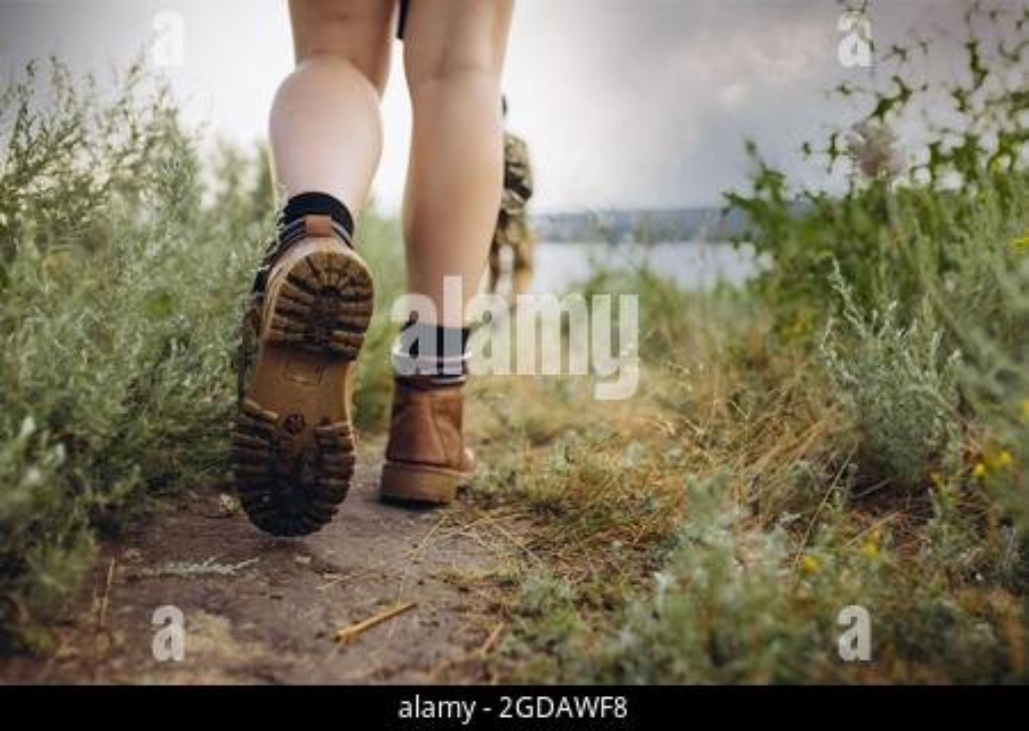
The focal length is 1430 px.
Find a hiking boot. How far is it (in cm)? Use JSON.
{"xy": [300, 380], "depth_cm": 130.4}
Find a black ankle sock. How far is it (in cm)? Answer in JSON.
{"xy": [433, 352], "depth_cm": 151.9}
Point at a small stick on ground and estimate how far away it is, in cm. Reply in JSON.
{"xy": [373, 622], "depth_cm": 123.7}
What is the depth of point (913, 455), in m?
1.490
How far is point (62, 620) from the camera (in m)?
1.181
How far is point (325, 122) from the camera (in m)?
1.403
